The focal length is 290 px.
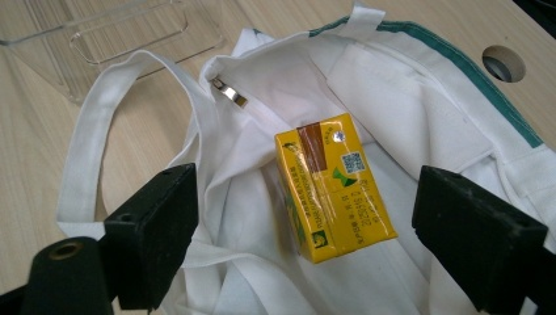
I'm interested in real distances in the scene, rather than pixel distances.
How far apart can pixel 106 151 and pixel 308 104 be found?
17.4 cm

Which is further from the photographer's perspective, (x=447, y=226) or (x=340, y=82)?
(x=340, y=82)

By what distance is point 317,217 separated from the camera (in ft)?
0.42

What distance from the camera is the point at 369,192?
0.13 m

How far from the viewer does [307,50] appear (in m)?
0.25

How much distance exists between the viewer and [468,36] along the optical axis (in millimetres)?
320

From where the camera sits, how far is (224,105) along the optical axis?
0.23 m

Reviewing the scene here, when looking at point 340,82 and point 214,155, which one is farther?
point 340,82

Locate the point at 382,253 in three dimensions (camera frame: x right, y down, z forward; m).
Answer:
(0.083, 0.077, 0.226)

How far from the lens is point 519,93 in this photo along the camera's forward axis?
299 mm

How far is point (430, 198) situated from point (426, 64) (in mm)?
184

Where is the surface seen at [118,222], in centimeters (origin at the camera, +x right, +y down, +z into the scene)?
(-3.5, 1.4, 6.3)

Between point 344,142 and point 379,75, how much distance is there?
0.13 metres

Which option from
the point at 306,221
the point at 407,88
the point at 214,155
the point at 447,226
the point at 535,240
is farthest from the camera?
the point at 407,88

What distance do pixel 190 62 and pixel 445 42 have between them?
219mm

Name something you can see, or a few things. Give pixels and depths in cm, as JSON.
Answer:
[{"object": "crumpled white tote bag", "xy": [420, 99], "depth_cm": 23.0}, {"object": "yellow drink carton", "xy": [332, 188], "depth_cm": 13.1}]

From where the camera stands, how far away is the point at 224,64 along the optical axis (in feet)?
0.70

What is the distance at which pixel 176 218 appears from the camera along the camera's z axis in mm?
80
